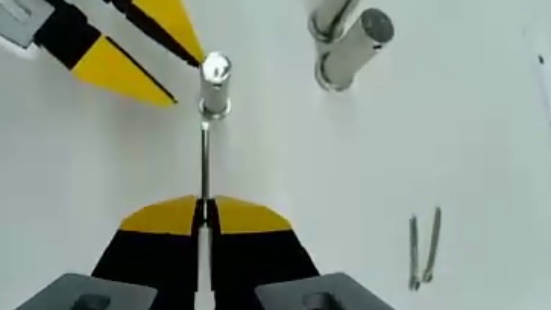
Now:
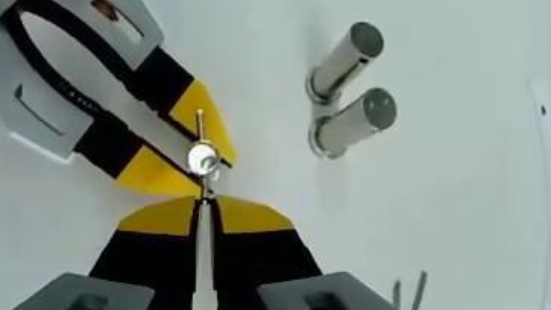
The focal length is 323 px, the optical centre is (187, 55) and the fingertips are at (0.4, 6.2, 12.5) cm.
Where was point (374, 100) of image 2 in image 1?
[372, 18]
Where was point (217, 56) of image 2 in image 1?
out of view
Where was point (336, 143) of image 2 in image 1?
[341, 71]
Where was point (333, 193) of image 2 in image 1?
[340, 124]
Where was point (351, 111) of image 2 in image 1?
[352, 33]
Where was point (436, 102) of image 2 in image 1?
[433, 41]
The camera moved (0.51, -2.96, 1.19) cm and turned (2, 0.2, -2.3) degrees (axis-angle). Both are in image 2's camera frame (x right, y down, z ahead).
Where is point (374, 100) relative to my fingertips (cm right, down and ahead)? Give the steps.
In image 1: (372, 18)
Lens distortion: too large to triangulate
Depth by eye ≈ 12.5 cm
Right of the camera ≈ 8.3 cm
Down from the camera ≈ 2.0 cm
Offset = (right, down, depth) - fingertips = (8.3, 2.0, 12.5) - (0.4, 6.2, 12.5) = (7.9, -4.2, 0.0) cm
Would closing now pinch that exact spot? no
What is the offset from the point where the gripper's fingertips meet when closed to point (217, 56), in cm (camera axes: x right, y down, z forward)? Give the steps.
In image 1: out of view, so can't triangulate
Depth by eye ≈ 20.9 cm
Right of the camera = (x - centre x) * depth / focal length = (217 - 187) * 20.9 / 323 = 1.9 cm
Down from the camera = (y - centre y) * depth / focal length = (56 - 55) * 20.9 / 323 = 0.1 cm
Offset = (right, down, depth) - fingertips = (1.9, 0.1, 20.9) - (0.4, 6.2, 12.5) = (1.5, -6.1, 8.4) cm
Would closing now pinch that exact spot? no
